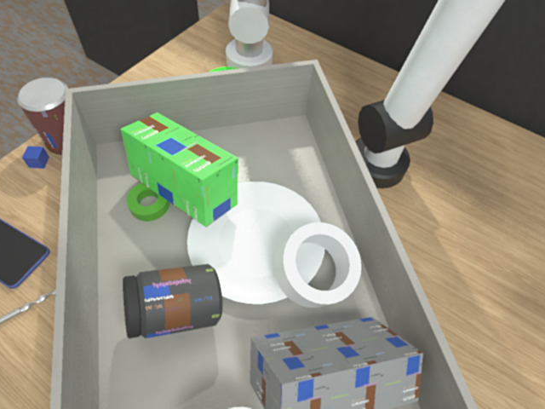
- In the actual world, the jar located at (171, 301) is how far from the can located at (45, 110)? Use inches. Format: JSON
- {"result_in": 14.4}
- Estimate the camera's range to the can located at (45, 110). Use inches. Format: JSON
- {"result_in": 24.0}
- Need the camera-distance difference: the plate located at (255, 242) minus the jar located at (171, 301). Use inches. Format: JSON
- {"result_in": 5.7}
